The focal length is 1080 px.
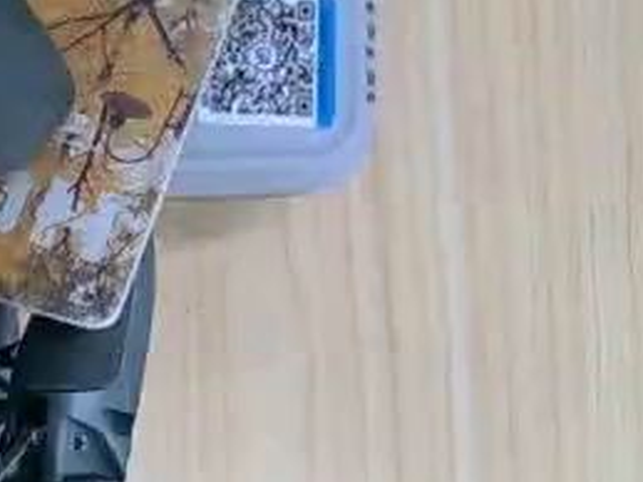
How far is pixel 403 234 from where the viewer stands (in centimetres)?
22.7

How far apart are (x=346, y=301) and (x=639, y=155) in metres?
0.082

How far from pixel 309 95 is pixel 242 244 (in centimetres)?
3.4

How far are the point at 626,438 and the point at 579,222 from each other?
0.168 feet

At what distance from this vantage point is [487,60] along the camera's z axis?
0.780ft

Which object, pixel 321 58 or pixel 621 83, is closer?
pixel 321 58

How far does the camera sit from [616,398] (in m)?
0.261

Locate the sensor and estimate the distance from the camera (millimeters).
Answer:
(299, 50), 185 millimeters

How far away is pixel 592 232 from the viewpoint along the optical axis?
10.03 inches

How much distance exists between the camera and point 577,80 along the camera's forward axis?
0.824 ft

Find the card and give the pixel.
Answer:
(48, 3)

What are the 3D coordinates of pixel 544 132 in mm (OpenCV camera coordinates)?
(45, -23, 247)

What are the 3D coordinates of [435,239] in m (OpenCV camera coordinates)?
(0.022, 0.000, 0.232)

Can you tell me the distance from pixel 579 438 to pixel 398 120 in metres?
0.084

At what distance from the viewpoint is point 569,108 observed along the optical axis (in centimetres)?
25.0

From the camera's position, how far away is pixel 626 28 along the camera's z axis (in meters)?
0.259

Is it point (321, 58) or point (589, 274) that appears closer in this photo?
point (321, 58)

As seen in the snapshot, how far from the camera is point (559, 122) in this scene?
249 mm
